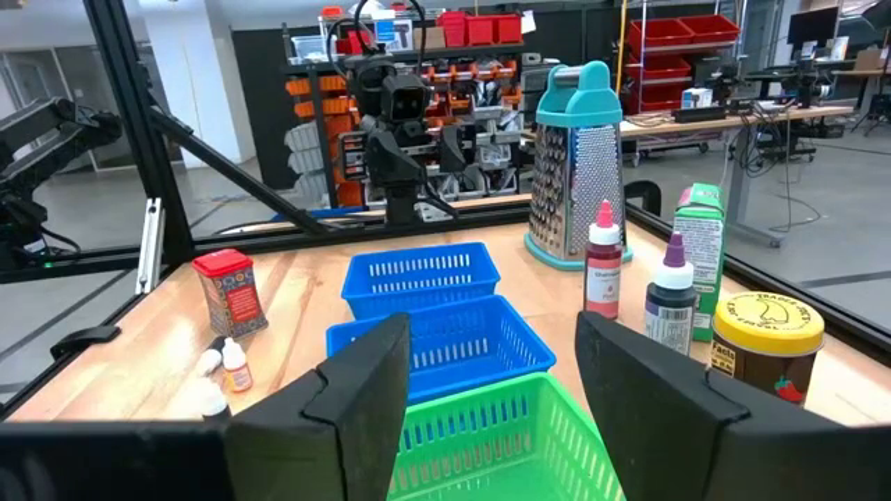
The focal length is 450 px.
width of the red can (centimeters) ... 5.1
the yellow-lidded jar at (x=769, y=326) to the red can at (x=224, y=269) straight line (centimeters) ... 44.9
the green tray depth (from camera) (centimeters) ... 28.6
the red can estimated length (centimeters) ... 9.3
